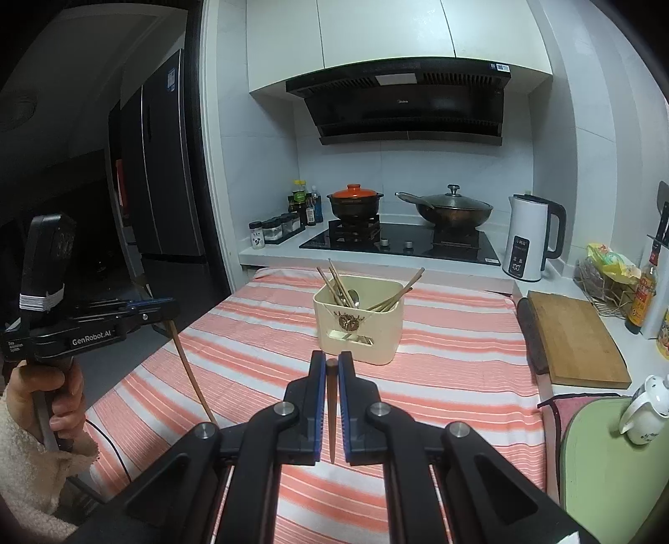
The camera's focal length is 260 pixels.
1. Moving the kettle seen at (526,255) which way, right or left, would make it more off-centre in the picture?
right
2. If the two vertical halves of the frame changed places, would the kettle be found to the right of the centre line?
no
